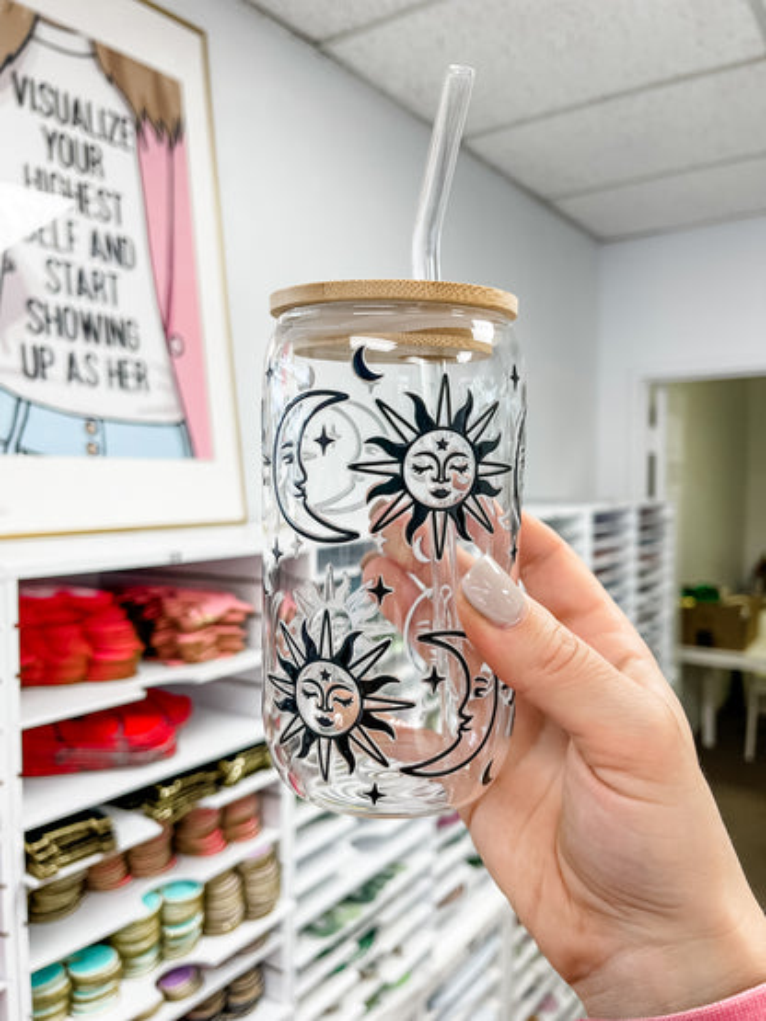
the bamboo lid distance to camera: 32.6 cm
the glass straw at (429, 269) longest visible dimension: 18.3 cm
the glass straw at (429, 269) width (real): 0.8 cm
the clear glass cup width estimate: 6.9 cm
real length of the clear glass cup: 15.0 cm
